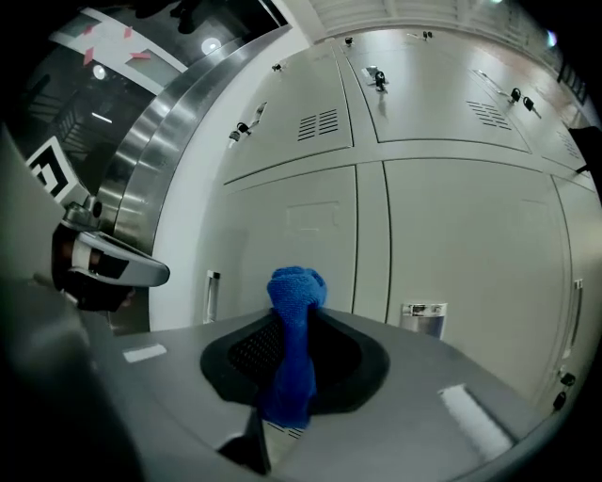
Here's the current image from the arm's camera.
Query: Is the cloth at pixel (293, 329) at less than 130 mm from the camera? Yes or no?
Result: Yes
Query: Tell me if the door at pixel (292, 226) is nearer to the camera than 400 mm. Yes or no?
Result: Yes
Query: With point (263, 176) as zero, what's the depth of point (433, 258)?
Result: Approx. -118 mm
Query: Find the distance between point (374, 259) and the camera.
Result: Approx. 120 mm
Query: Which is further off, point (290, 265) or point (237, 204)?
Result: Point (237, 204)
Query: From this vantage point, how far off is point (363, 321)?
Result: Approx. 75 mm
